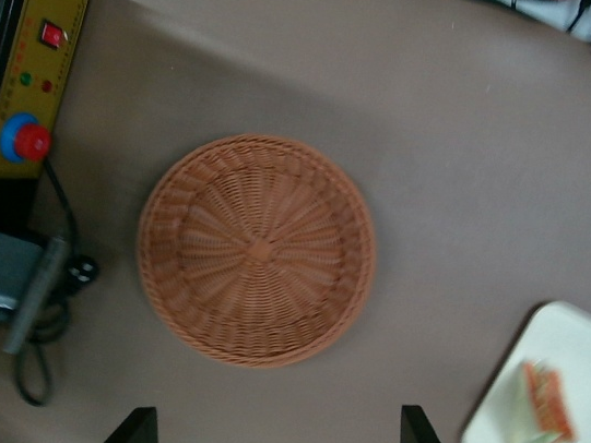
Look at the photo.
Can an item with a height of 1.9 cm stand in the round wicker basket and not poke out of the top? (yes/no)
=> Yes
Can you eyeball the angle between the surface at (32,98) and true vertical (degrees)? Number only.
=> 1
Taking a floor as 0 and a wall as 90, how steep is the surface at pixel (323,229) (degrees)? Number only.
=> 5
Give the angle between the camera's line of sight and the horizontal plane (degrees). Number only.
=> 84
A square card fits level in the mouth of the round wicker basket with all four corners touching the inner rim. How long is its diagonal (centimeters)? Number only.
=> 27.7
